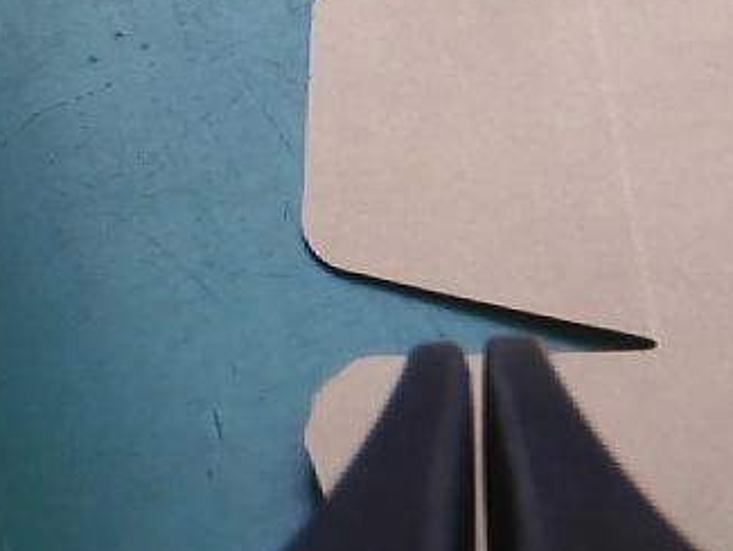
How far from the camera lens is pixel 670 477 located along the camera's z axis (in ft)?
0.949

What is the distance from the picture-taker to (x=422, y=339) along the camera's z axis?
12.31 inches

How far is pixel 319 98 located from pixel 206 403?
0.366ft

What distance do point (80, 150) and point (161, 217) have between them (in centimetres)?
3.8

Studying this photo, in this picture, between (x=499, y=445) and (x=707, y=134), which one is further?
(x=707, y=134)

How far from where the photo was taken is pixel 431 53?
375 mm

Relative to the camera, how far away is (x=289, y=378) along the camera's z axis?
307mm

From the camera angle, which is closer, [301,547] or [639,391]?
[301,547]

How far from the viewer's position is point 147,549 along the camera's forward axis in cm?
28.2

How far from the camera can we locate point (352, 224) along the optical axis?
334 millimetres

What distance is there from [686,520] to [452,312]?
3.24 inches

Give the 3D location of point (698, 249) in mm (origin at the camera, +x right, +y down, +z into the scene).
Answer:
(99, -7, 328)

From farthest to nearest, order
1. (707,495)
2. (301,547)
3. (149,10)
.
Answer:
(149,10), (707,495), (301,547)

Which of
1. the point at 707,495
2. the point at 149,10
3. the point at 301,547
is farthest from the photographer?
the point at 149,10

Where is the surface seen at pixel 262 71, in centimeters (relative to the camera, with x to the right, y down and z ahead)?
(-3.5, -6.8, 37.1)

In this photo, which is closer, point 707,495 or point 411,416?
point 411,416

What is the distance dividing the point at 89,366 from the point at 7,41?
13.1 cm

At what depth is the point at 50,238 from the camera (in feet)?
1.091

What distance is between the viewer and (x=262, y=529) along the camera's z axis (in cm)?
28.4

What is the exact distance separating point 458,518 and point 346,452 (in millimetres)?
206

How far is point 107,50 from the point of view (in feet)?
1.234

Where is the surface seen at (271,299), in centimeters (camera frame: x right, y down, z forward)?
(-2.6, 0.6, 32.0)

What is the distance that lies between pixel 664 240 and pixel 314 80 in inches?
4.94
